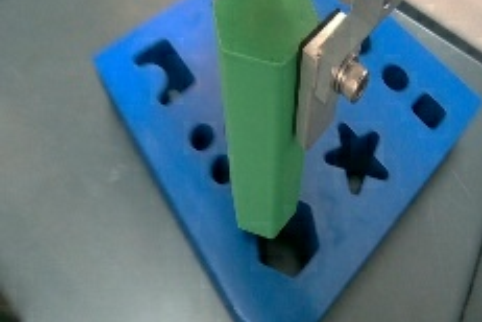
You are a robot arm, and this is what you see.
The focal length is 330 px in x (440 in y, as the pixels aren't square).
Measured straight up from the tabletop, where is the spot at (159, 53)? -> Its height is 3.9 centimeters.
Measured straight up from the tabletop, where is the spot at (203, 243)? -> Its height is 5.0 centimeters.
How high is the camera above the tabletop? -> It's 24.7 centimeters up.
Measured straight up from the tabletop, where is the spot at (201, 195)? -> Its height is 4.9 centimeters.
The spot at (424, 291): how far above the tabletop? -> It's 0.0 centimeters up.
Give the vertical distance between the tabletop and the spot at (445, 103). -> Its height is 4.8 centimeters.
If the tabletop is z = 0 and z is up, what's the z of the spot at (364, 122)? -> It's 4.9 centimeters up.
